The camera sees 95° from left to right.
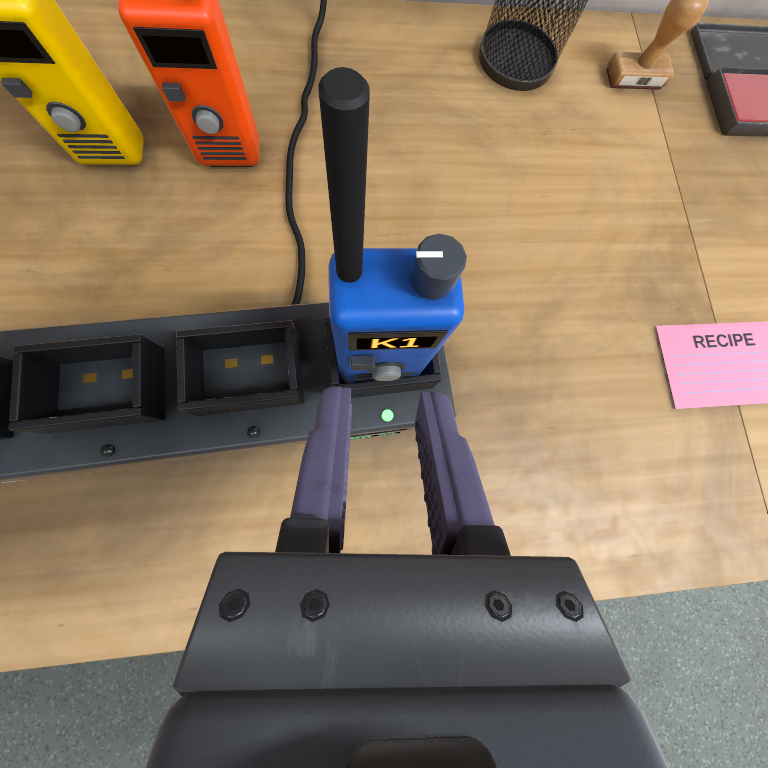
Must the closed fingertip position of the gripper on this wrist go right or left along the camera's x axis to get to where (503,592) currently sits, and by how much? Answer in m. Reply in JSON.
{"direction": "right", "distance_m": 0.021}

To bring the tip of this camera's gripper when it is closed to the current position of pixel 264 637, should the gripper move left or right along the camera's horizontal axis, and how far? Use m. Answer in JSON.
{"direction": "left", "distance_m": 0.018}

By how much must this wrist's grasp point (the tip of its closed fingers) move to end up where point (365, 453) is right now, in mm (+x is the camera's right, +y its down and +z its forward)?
(-15, 46, 143)

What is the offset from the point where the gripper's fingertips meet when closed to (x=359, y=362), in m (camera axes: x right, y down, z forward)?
(-0.012, -0.019, 0.038)

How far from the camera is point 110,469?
25.6 cm

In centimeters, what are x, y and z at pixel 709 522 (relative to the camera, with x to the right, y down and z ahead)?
(26.7, 11.4, 28.5)

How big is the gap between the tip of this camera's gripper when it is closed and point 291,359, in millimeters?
105

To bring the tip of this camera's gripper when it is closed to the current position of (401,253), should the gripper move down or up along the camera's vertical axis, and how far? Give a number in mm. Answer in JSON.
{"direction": "up", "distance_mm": 61}

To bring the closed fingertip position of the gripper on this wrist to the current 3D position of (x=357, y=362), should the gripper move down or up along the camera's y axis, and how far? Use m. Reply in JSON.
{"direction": "up", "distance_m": 0.019}

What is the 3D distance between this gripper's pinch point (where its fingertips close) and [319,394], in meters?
0.118

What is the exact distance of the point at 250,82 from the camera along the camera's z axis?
335mm

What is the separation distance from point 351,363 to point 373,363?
0.011 metres

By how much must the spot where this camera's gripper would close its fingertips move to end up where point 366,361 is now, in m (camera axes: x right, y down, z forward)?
(-0.009, -0.019, 0.039)

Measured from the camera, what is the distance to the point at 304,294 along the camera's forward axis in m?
0.296

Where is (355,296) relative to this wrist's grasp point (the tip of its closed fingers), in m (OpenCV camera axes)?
(-0.011, -0.042, 0.003)

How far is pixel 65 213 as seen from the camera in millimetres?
293

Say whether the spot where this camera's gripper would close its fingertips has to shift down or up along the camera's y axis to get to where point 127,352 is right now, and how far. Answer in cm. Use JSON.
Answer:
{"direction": "up", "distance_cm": 2.9}

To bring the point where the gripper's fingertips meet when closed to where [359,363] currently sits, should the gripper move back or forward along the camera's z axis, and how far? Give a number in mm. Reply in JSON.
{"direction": "forward", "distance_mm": 38}
